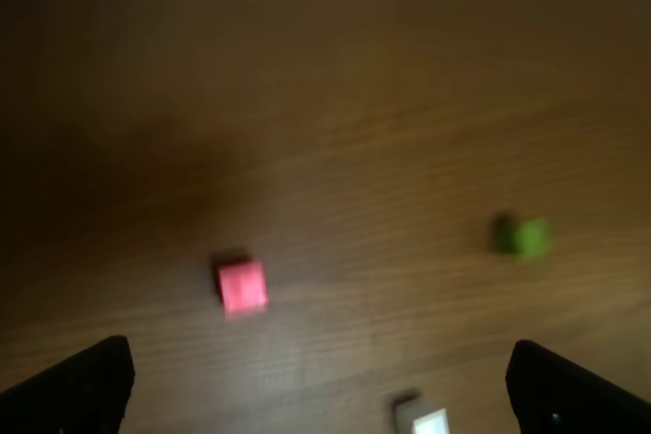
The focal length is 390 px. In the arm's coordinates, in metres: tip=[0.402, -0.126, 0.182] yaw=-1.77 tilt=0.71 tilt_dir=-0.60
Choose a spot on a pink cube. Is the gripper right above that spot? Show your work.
Pink cube: at (242, 286)
Going straight down, the gripper lands at: (234, 313)
Gap right in the picture ≈ 0.003 m
Gap up in the picture ≈ 0.018 m
Picture right, in the arm's axes = (cos(yaw), sin(yaw)) = (cos(-1.77), sin(-1.77)) = (-0.198, -0.980)
Picture up, in the arm's axes = (-sin(yaw), cos(yaw)) = (0.980, -0.198)
Move = gap right × picture right + gap up × picture up = 0.003 × (-0.198, -0.980) + 0.018 × (0.980, -0.198) = (0.017, -0.007) m
New position = tip + move = (0.402, -0.126) + (0.017, -0.007) = (0.419, -0.133) m
Distance to move = √(0.017² + (-0.007)²) = 0.018 m
Lined up (within 0.02 m)? 0.018 < 0.02, so yes
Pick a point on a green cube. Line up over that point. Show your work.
Green cube: at (521, 235)
Going straight down, the gripper lands at: (234, 313)
Gap right in the picture ≈ 0.239 m
Gap up in the picture ≈ 0.069 m
Picture right, in the arm's axes = (cos(yaw), sin(yaw)) = (cos(-1.77), sin(-1.77)) = (-0.198, -0.980)
Picture up, in the arm's axes = (-sin(yaw), cos(yaw)) = (0.980, -0.198)
Move = gap right × picture right + gap up × picture up = 0.239 × (-0.198, -0.980) + 0.069 × (0.980, -0.198) = (0.020, -0.248) m
New position = tip + move = (0.402, -0.126) + (0.020, -0.248) = (0.422, -0.374) m
Distance to move = √(0.020² + (-0.248)²) = 0.249 m
Lined up before moving (within 0.02 m)? 0.249 ≥ 0.02, so no
